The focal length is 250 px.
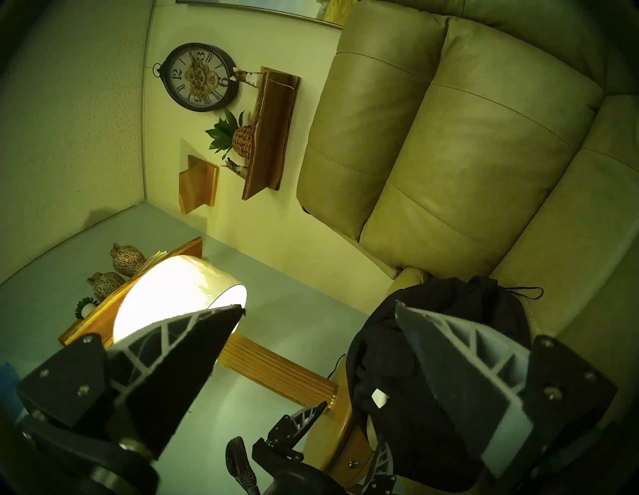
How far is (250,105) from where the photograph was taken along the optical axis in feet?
3.98

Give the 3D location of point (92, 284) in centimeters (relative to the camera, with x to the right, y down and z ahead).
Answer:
(-112.2, 21.2, 104.6)

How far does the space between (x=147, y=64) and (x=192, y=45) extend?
45.2 centimetres

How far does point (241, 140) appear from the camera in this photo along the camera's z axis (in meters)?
1.17

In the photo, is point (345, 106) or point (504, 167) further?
point (345, 106)

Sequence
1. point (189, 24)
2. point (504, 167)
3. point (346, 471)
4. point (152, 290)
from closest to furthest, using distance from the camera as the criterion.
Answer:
point (504, 167)
point (346, 471)
point (152, 290)
point (189, 24)

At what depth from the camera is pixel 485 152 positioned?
1.524 ft

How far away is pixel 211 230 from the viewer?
181.9cm

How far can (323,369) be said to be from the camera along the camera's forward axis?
50.45 inches

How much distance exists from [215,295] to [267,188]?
34.24 inches

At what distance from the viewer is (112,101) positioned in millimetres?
1247

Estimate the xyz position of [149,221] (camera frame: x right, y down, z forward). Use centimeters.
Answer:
(-127.8, -16.2, 174.7)

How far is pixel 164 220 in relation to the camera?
181.1 centimetres

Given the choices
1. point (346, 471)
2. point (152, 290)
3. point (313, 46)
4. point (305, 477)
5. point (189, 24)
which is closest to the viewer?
point (305, 477)

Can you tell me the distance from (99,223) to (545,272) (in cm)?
232.5

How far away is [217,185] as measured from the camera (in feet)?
5.22

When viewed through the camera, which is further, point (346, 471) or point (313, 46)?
point (313, 46)

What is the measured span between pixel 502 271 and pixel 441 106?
0.41 m

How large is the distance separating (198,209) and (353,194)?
4.668 feet

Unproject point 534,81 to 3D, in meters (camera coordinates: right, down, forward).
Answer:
(0.429, -0.316, 0.363)

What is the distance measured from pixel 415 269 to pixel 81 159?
1925 mm

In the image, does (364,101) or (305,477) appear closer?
(305,477)

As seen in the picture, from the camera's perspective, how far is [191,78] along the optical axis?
1233mm
